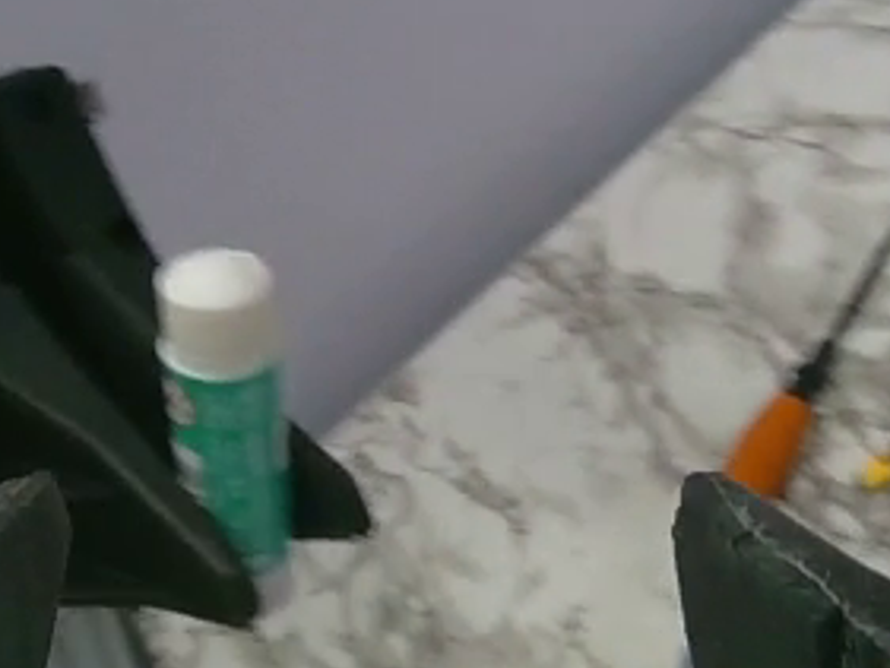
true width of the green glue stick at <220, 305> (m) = 0.02
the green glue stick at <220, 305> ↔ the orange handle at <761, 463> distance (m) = 0.44
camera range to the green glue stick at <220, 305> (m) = 0.20
